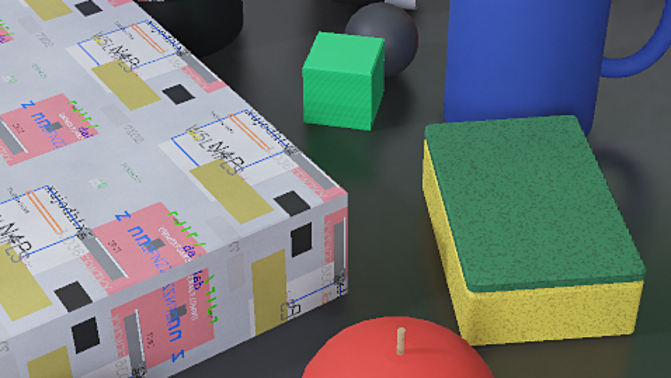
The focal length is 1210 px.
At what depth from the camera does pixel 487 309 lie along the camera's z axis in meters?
0.483

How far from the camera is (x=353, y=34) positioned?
2.077 feet

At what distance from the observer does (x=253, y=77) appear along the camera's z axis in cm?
65.5

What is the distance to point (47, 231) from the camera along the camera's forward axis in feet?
1.535

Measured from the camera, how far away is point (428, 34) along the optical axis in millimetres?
689

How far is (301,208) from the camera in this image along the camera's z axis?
1.568ft

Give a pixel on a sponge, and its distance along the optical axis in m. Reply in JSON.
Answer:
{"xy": [529, 232], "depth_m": 0.497}

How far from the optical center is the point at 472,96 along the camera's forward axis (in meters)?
0.589

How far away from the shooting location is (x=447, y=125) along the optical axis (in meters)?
0.556

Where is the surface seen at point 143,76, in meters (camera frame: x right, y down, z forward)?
(-0.088, -0.052, 0.554)
